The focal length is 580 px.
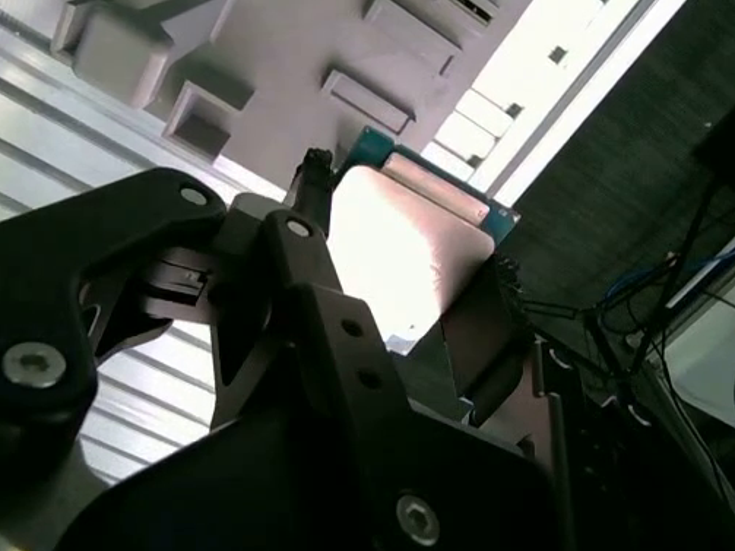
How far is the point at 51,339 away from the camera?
0.217ft

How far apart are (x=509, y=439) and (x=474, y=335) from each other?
0.04 metres

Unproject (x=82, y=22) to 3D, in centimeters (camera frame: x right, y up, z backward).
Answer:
(-15.4, 13.7, -30.9)

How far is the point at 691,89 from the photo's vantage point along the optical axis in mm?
1171

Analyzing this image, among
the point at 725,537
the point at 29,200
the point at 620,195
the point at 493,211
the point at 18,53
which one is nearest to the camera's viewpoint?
the point at 725,537

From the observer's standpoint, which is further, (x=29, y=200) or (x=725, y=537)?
(x=29, y=200)

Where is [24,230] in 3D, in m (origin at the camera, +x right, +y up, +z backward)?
(-0.047, 0.006, -0.079)

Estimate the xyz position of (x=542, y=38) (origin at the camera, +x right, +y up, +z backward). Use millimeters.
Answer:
(103, 139, -340)

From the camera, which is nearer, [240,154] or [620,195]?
[240,154]

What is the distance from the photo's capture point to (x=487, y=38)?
1.090 feet

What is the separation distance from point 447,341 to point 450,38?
9.39 inches

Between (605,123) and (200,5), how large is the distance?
3.693 feet

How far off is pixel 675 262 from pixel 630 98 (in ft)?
1.15

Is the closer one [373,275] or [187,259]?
[187,259]

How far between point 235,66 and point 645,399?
3.463ft

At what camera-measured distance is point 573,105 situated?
358 mm

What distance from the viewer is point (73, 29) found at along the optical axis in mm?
304

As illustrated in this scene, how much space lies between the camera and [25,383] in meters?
0.06

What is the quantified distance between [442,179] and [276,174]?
26.0 cm

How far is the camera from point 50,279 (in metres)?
0.07

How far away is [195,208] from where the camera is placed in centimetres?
10.2

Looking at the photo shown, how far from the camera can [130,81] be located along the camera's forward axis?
0.21m

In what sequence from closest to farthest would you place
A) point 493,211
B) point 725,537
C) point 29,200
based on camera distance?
point 725,537 → point 493,211 → point 29,200
